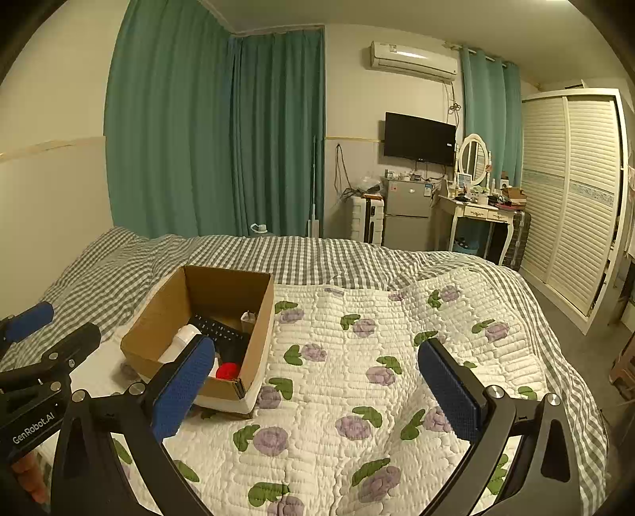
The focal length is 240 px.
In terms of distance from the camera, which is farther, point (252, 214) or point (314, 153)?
point (252, 214)

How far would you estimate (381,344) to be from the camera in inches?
16.77

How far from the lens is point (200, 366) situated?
0.292 feet

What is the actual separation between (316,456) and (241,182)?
8.089 ft

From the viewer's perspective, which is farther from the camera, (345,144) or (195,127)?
(345,144)

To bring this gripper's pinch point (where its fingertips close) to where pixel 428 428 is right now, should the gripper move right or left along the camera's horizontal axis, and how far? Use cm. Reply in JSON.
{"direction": "right", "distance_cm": 11.8}

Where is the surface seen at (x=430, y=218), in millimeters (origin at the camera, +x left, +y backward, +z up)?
(-1064, -2099, 455)

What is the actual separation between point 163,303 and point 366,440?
1.245 ft

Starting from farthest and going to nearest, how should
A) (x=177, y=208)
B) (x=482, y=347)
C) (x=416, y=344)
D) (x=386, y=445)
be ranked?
(x=177, y=208) → (x=416, y=344) → (x=482, y=347) → (x=386, y=445)

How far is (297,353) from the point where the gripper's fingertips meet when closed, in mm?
296

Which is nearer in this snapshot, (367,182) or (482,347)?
(482,347)

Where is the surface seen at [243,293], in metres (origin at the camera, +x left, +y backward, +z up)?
(0.136, -0.439, -0.049)

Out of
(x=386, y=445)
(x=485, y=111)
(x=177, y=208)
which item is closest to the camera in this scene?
(x=386, y=445)

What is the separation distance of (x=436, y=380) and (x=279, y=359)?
340 millimetres

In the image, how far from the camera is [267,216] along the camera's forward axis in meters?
2.482

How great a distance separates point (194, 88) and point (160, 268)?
1599mm

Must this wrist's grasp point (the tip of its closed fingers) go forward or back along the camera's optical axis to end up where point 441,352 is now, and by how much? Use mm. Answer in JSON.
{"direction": "back", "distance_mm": 43}

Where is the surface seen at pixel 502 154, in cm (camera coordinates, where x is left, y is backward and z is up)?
(-197.1, -183.7, 119.4)

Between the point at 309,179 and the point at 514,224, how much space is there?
2.140 meters

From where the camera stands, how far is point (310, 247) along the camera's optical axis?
2.338ft

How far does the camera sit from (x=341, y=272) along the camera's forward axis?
59.1 centimetres

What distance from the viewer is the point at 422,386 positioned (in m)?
0.309

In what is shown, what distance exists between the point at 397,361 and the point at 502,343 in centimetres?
18.5

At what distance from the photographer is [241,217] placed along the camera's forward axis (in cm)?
243.9

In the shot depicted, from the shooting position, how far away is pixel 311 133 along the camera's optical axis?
7.032 feet

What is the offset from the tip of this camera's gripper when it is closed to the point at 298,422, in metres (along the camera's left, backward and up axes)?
(0.025, -0.146, -0.169)

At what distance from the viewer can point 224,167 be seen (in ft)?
6.936
